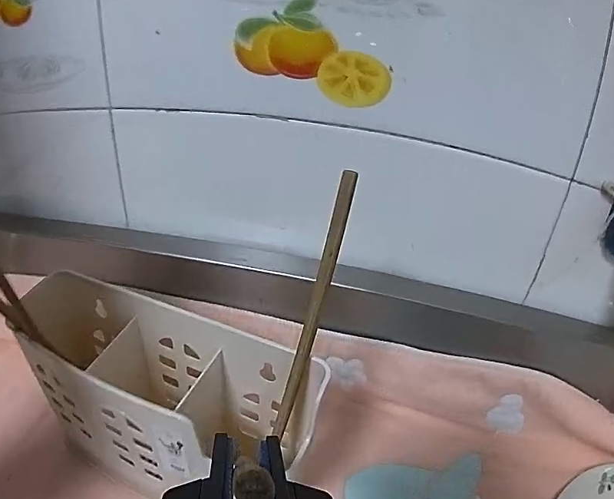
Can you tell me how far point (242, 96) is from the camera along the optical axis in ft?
1.00

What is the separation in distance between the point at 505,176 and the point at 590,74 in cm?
9.4

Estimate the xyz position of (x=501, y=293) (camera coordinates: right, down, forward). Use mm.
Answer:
(153, 29, 347)

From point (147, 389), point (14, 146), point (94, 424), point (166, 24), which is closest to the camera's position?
point (94, 424)

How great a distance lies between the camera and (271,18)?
0.27m

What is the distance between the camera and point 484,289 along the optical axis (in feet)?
1.15

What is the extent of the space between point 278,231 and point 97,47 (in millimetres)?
196

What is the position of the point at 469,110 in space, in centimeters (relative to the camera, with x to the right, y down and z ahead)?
(10.4, -9.0, 28.0)

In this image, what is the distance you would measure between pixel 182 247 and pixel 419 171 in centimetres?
19.2

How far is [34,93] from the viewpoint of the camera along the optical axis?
32.6cm

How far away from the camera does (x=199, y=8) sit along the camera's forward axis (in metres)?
0.27

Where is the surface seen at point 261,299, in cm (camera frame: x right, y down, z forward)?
(-3.6, 3.9, 36.6)

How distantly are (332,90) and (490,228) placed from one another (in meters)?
0.14

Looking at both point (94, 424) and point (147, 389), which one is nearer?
point (94, 424)

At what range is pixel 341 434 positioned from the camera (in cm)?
36.5

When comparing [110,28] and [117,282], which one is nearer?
[110,28]

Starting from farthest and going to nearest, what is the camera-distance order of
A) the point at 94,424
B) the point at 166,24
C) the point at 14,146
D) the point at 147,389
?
the point at 14,146
the point at 147,389
the point at 166,24
the point at 94,424

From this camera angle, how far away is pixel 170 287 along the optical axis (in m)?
0.38

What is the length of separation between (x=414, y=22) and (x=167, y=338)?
24.7 centimetres

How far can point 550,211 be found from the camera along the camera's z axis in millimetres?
302

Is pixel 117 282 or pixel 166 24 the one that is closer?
pixel 166 24

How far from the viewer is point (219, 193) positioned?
1.156 ft

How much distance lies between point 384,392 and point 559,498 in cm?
17.5
